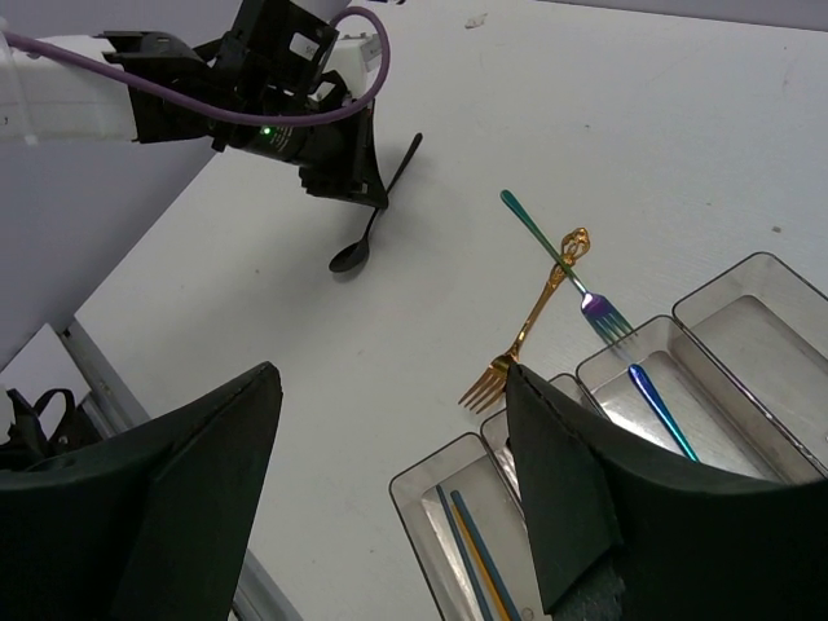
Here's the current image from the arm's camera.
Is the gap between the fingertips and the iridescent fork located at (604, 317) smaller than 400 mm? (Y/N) Y
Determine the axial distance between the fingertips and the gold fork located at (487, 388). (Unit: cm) 14.8 cm
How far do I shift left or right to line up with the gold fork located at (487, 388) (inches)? Right: 2.7 in
